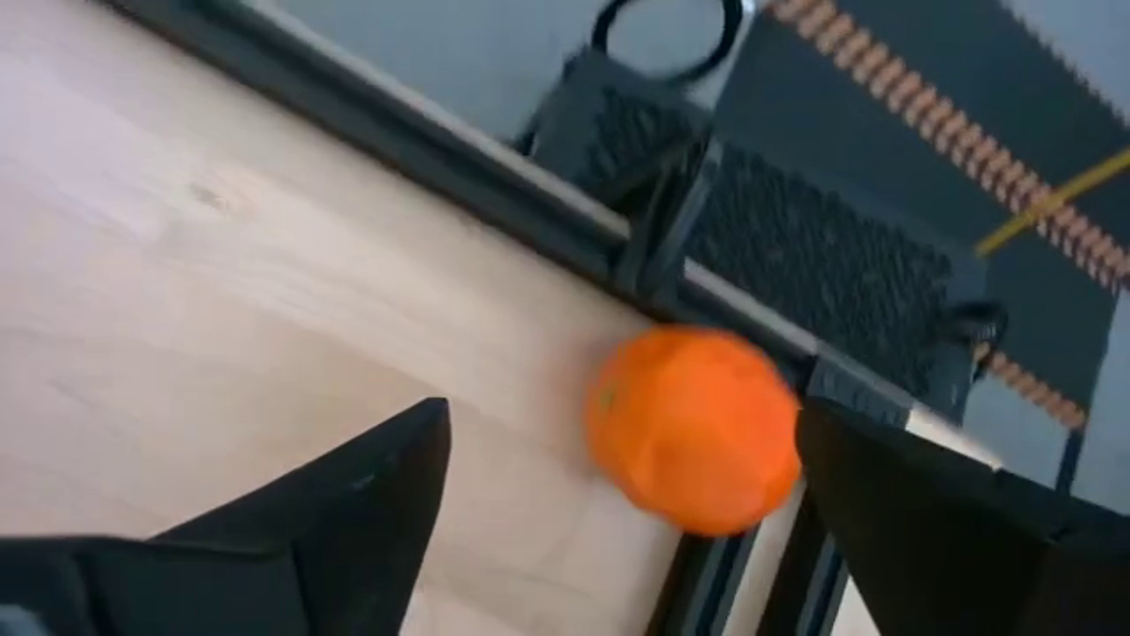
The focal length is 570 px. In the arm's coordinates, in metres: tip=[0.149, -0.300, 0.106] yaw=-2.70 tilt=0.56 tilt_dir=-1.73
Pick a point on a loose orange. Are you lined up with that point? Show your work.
Loose orange: pixel (694, 430)
Where the gripper would land: (490, 394)
Offset right in the picture ≈ 0.054 m
Offset up in the picture ≈ -0.010 m
Picture right, in the arm's axes = (cos(yaw), sin(yaw)) = (cos(-2.70), sin(-2.70)) = (-0.904, -0.427)
Picture up, in the arm's axes = (-sin(yaw), cos(yaw)) = (0.427, -0.904)
Move = offset right × picture right + offset up × picture up = 0.054 × (-0.904, -0.427) + (-0.010) × (0.427, -0.904) = (-0.053, -0.014) m
Goal = tip + move = (0.149, -0.300) + (-0.053, -0.014) = (0.096, -0.314) m
Length of the move = √((-0.053)² + (-0.014)²) = 0.055 m
Lined up (within 0.02 m)? 0.055 ≥ 0.02, so no
